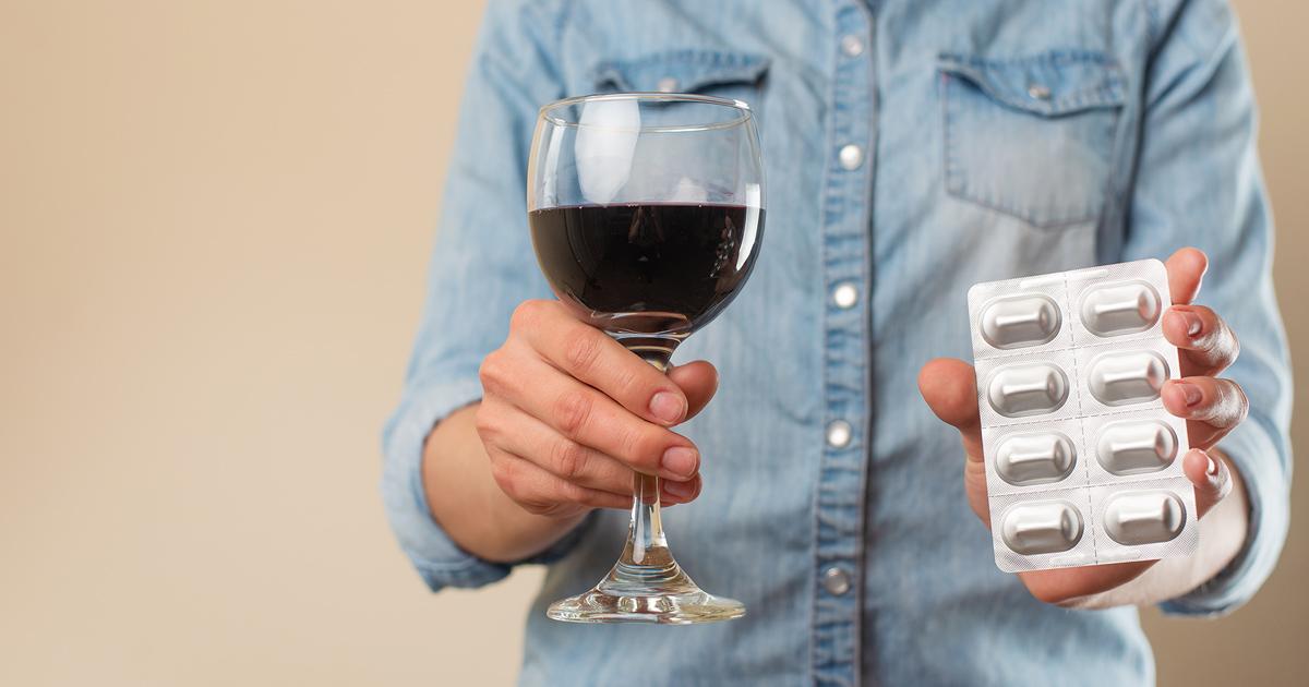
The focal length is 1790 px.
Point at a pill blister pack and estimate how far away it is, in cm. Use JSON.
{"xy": [1081, 418], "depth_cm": 58.6}
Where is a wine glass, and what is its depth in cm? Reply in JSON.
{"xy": [646, 274], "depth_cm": 60.2}
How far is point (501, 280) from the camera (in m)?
0.895
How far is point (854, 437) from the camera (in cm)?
85.8
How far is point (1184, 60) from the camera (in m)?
0.898
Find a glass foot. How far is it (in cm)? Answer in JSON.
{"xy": [646, 597], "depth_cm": 58.5}
